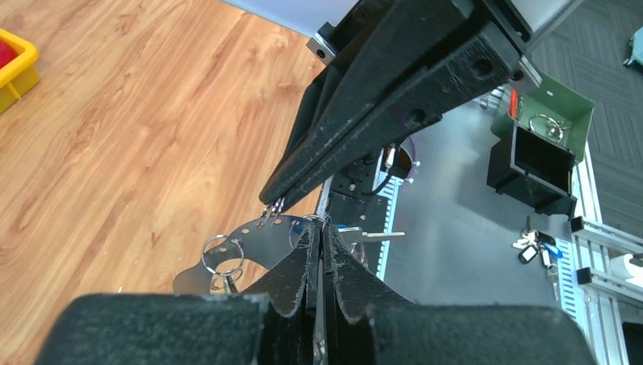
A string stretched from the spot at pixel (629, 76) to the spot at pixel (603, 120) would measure 76.9 centimetres.
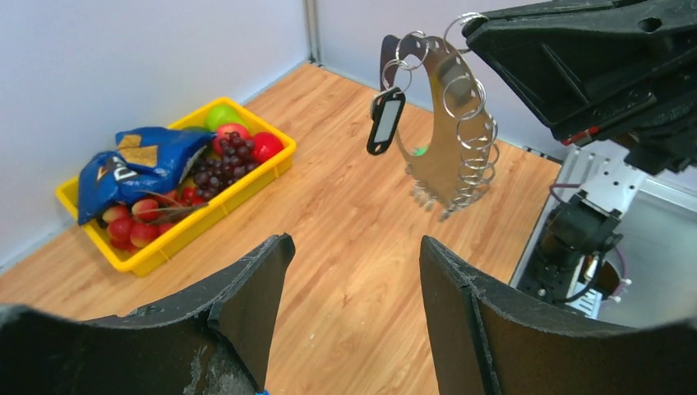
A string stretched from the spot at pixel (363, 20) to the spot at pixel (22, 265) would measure 86.1 centimetres.
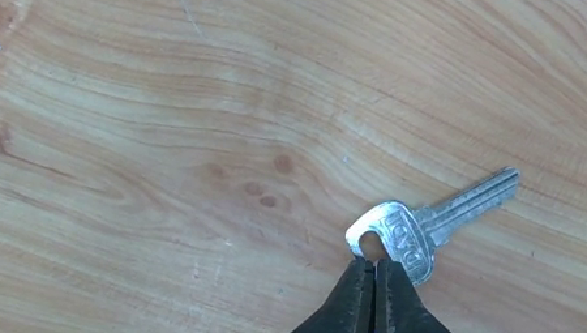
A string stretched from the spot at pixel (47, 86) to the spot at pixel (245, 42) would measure 5.6 centimetres.
